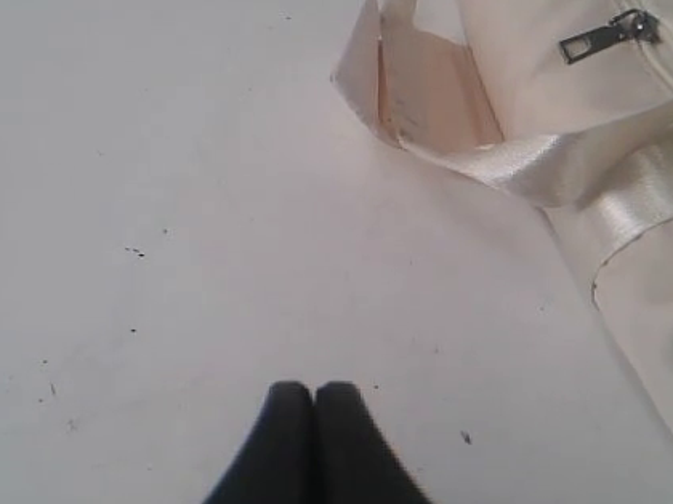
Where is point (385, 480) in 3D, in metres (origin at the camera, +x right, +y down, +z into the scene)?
(0.005, 0.025, 0.088)

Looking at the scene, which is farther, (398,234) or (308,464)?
(398,234)

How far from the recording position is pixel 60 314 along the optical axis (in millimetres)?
252

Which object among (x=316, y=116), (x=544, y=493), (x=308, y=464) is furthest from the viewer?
(x=316, y=116)

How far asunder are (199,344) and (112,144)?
0.105 meters

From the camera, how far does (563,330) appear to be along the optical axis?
0.253m

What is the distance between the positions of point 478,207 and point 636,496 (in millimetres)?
112

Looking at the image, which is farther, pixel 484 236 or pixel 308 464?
pixel 484 236

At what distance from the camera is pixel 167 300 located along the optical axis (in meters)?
0.258

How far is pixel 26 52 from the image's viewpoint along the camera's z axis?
13.64 inches

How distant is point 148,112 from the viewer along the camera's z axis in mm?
321

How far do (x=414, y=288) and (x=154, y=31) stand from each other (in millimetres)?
189

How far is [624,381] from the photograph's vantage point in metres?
0.242

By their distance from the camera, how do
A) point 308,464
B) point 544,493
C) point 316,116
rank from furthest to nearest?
point 316,116 > point 544,493 > point 308,464

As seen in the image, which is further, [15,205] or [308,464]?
[15,205]

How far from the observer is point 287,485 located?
86 mm

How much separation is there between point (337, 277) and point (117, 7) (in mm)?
200

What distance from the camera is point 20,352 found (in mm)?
241

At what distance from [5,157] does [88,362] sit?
0.105m

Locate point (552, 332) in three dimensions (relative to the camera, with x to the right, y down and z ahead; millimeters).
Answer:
(67, 25, 252)

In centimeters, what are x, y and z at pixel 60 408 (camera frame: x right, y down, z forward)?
(-8.1, 4.6, 23.0)

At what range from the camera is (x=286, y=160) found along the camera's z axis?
0.996ft

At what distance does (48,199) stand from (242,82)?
9.9 cm
